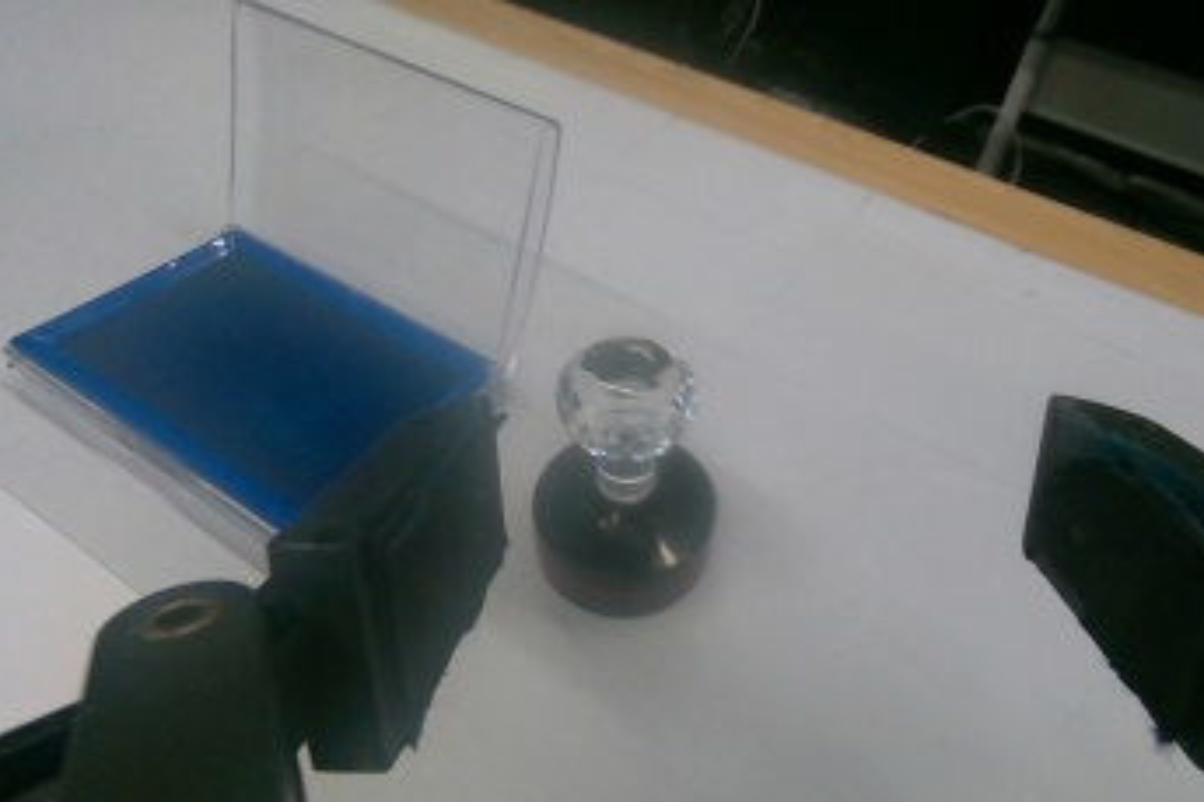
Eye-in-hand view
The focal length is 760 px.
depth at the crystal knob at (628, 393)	7.1 inches
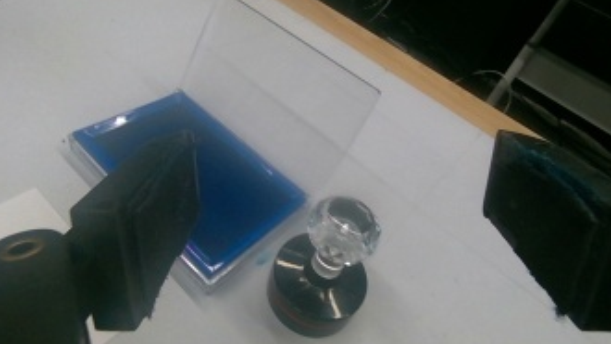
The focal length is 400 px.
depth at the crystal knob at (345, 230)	7.1 inches
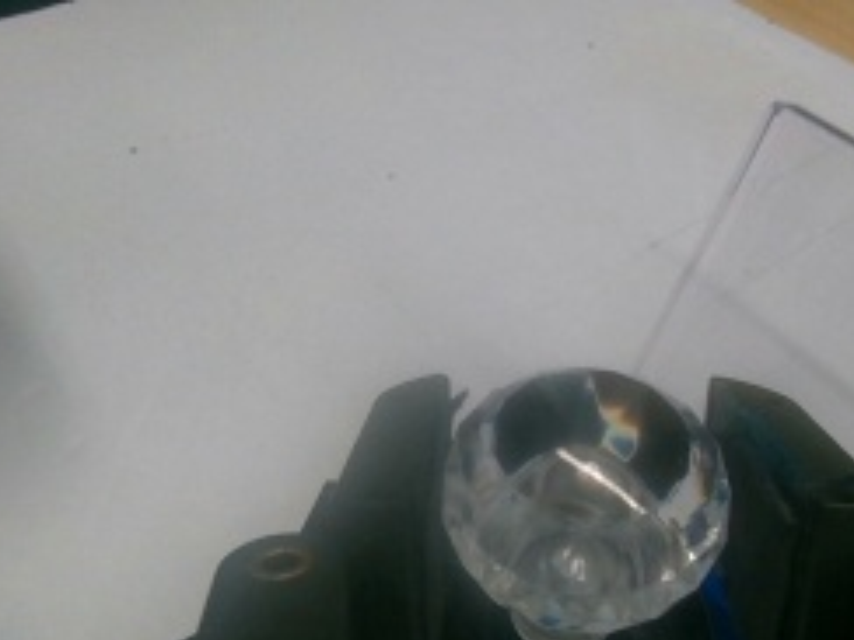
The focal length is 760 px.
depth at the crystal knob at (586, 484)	3.3 inches
